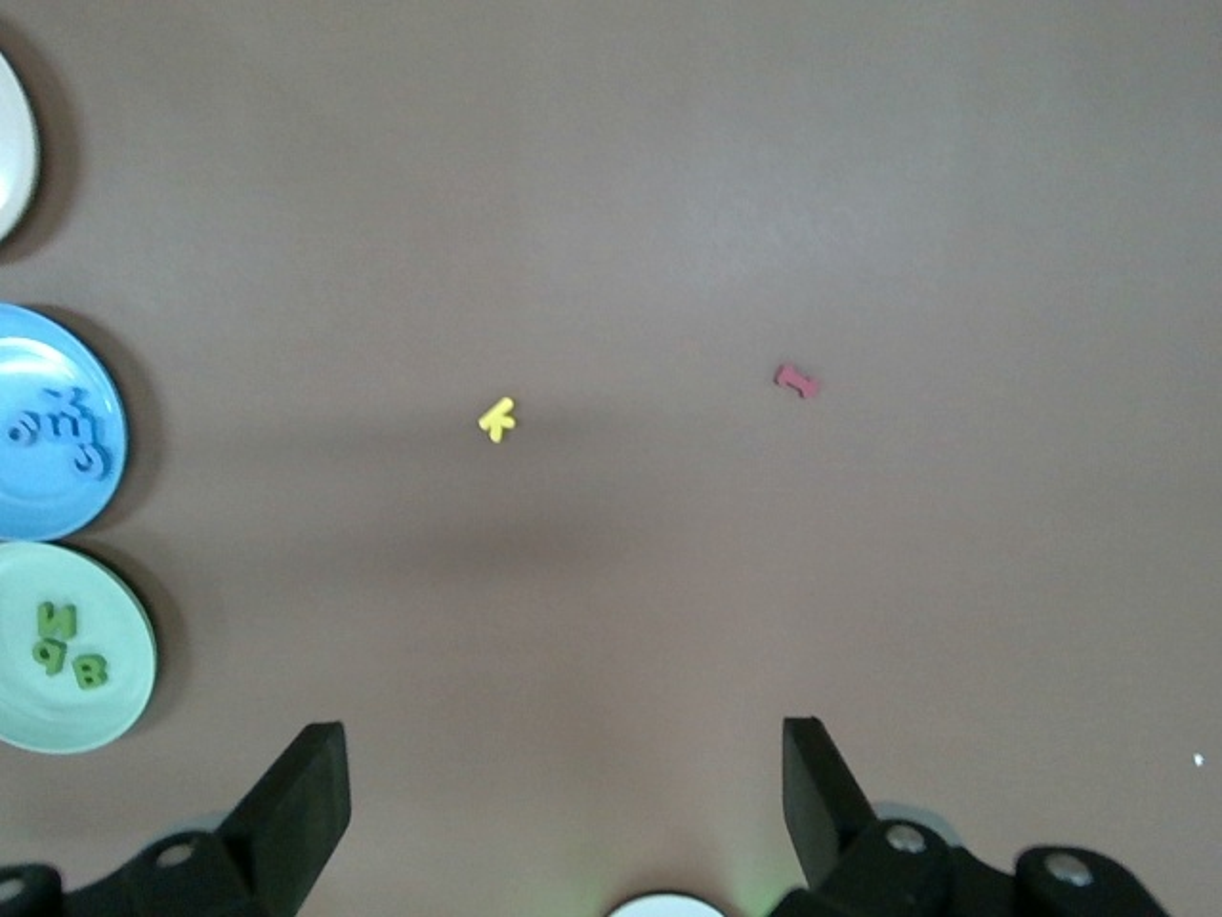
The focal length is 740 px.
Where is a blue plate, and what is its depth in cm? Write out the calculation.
Pixel: (62, 409)
Edges: (63, 329), (63, 535)
Size in the image = 535 - 329 = 206 px
Physical size ≈ 17.5 cm
Depth = focal length × physical size / size in the image = 740 × 17.5 / 206 = 62.9 cm
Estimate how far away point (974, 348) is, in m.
0.586
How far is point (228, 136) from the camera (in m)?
0.573
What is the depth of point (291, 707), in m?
0.677
